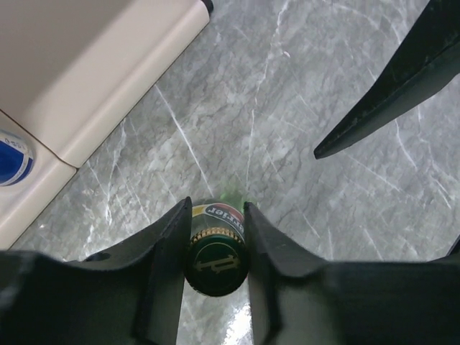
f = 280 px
Question: How far is the bottle located at <16, 157> from where the picture was taken? Answer in a sentence.
Answer: The camera depth at the bottle located at <16, 157> is 25.7 centimeters.

Question: Must the jaws be moved left so they line up with the bottle located at <16, 157>? (yes/no)
Answer: yes

